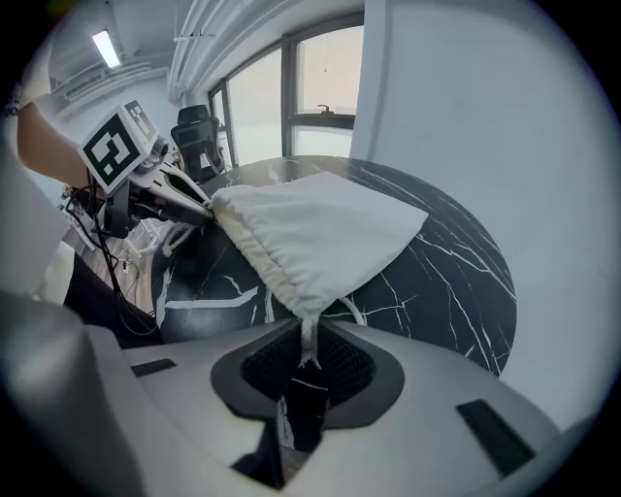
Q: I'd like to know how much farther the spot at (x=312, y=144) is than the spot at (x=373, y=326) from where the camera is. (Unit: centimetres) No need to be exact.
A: The additional distance from the camera to the spot at (x=312, y=144), beyond the spot at (x=373, y=326), is 109 cm.
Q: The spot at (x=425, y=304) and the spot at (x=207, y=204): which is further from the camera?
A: Between the spot at (x=425, y=304) and the spot at (x=207, y=204), the greater distance from the camera belongs to the spot at (x=207, y=204).
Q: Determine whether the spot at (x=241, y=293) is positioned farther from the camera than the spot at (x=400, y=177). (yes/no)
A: no
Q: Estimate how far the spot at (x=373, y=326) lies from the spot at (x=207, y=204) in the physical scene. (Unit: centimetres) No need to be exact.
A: Going straight from the spot at (x=207, y=204) to the spot at (x=373, y=326) covers 26 cm.
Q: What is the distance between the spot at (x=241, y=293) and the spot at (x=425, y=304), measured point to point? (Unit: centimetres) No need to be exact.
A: The actual distance between the spot at (x=241, y=293) and the spot at (x=425, y=304) is close to 19 cm.
